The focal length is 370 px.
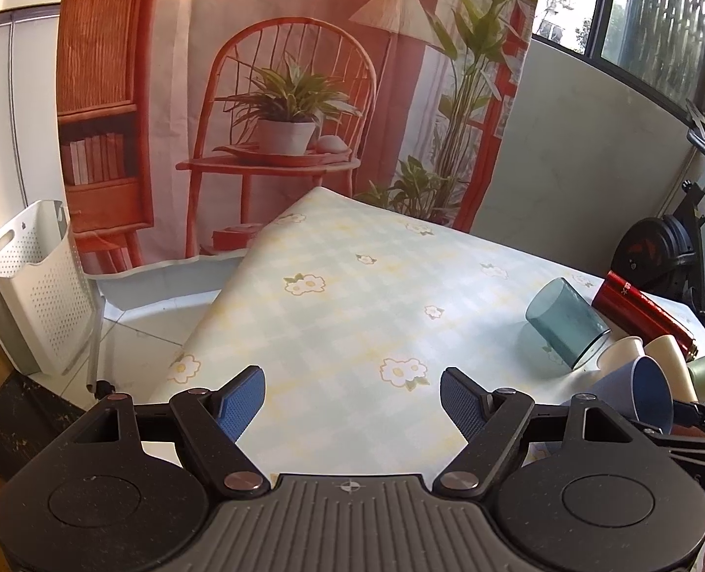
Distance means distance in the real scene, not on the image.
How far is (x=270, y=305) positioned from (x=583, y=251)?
158.4cm

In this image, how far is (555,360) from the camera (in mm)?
361

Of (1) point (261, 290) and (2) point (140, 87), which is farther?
(2) point (140, 87)

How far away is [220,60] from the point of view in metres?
0.600

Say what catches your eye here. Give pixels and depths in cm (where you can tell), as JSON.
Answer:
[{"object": "white basket", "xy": [30, 288]}, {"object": "table", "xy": [349, 308], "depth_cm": 36.9}]

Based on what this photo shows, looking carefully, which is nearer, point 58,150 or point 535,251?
point 58,150

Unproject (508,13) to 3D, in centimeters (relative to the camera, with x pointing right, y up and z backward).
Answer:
(44.2, 77.3, -75.5)

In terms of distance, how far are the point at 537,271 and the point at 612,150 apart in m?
1.155

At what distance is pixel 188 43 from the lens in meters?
0.546

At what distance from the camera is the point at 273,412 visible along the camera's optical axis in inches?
10.08

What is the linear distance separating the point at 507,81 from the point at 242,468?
117.2cm

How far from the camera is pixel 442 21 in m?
0.722

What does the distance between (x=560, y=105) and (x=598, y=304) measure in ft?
3.553

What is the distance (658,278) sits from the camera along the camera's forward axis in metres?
1.012

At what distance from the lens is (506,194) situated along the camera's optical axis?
4.513 ft

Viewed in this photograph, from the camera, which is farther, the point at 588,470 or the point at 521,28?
the point at 521,28

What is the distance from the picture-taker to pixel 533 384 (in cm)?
32.7

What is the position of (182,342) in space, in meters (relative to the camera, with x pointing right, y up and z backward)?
(-0.446, -0.148, -0.885)
